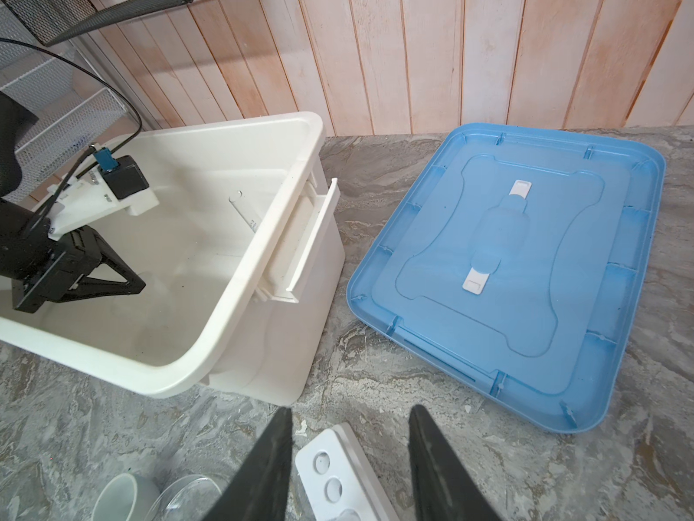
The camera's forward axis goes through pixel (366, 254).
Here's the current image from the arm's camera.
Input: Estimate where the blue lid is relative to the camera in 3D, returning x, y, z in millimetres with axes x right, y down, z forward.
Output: (157, 22, 305)
